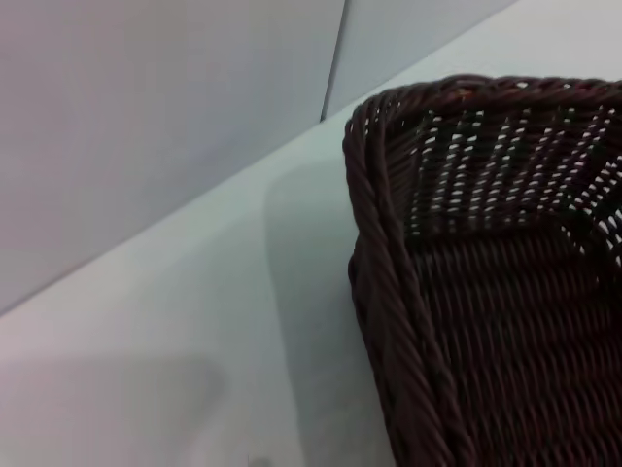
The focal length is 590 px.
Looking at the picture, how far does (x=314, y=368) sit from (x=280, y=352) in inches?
0.92

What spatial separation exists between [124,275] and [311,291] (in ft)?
0.402

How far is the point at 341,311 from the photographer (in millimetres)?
392

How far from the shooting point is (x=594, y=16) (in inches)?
22.41

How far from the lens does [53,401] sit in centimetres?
34.2

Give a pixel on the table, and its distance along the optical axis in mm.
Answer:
(195,322), 376 mm

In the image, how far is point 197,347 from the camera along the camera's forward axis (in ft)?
1.206

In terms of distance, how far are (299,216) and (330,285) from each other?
2.29 inches

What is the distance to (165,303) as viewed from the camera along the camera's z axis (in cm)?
38.1

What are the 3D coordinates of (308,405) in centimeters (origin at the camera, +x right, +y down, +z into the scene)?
(0.2, 10.2, 35.6)

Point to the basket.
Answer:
[486, 264]

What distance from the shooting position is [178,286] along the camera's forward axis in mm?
387

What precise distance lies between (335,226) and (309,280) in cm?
4.9

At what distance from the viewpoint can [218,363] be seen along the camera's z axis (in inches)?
14.33

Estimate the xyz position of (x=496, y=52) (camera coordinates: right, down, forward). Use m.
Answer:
(0.169, -0.163, 0.528)

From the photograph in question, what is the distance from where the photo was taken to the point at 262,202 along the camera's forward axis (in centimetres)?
42.8
